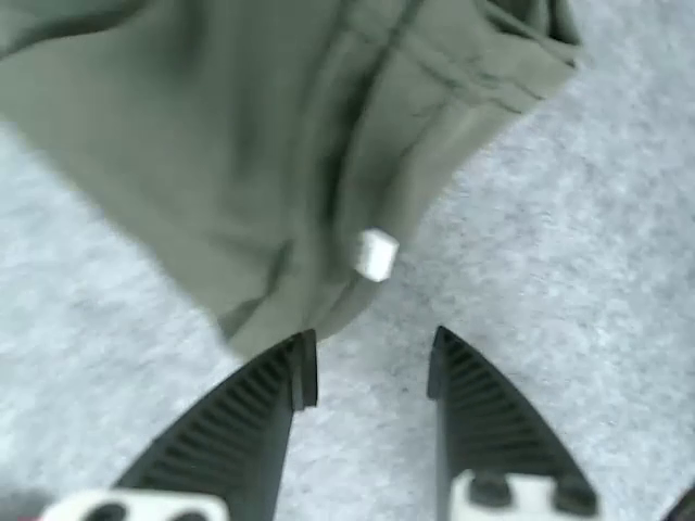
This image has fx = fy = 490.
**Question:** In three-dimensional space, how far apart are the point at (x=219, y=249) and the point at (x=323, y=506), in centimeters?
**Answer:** 14.8 cm

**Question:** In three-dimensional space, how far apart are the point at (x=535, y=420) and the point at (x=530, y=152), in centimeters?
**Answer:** 12.6 cm

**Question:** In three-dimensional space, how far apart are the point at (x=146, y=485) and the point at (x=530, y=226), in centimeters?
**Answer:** 17.0 cm

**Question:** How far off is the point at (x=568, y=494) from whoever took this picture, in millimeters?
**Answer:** It's roughly 75 mm from the lens.

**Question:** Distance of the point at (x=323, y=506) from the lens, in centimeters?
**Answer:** I'd estimate 25.2 cm.

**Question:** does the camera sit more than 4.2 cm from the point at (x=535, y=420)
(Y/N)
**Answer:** Y

